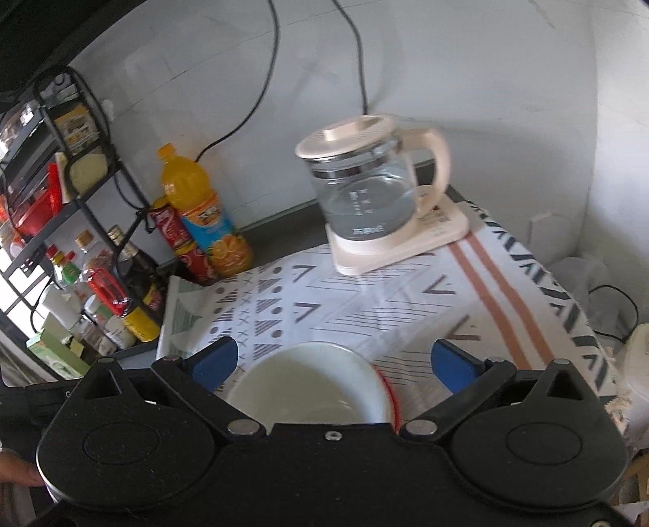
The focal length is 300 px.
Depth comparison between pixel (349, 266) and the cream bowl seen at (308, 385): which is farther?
Pixel (349, 266)
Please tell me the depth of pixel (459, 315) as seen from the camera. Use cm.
~36 centimetres
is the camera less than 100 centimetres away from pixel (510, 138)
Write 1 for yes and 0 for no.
1
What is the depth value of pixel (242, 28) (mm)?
~375 millimetres
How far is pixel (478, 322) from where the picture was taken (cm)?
~34 centimetres
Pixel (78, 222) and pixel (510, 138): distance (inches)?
~40 inches
